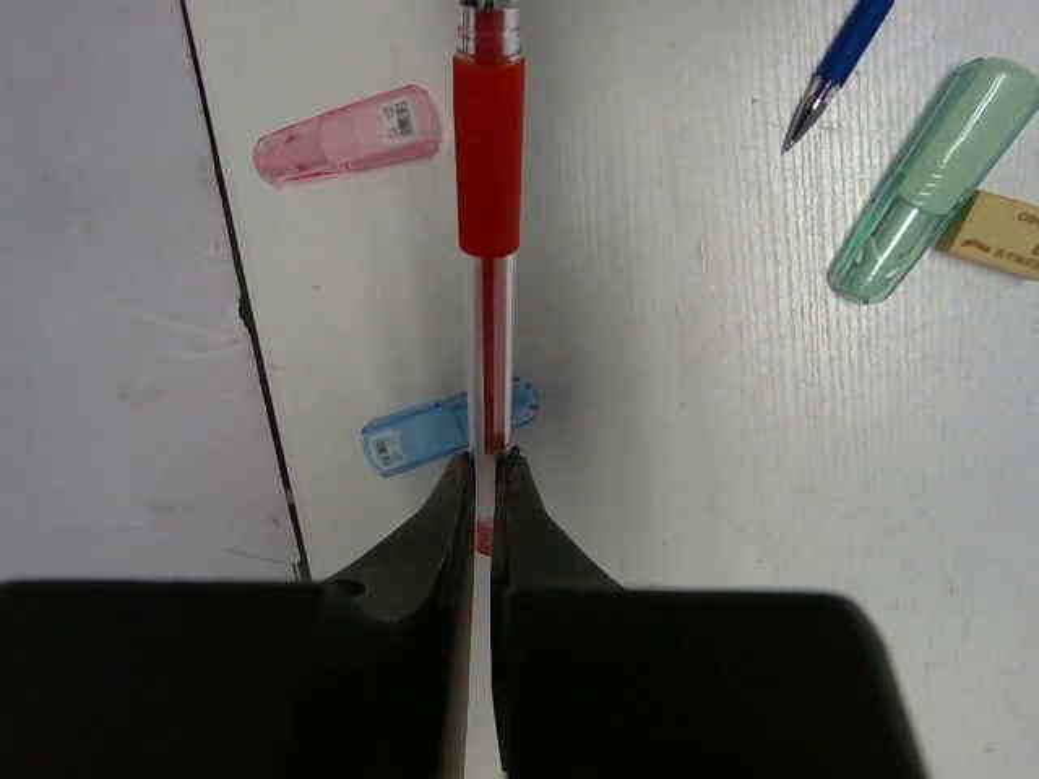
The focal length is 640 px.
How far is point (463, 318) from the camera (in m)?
0.279
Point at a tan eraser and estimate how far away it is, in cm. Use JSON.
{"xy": [994, 234], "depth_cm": 21.3}
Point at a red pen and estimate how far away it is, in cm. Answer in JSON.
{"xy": [489, 57], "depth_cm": 8.5}
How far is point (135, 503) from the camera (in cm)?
35.1
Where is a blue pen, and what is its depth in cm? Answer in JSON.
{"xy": [835, 73], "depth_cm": 21.7}
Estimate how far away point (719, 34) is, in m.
0.228
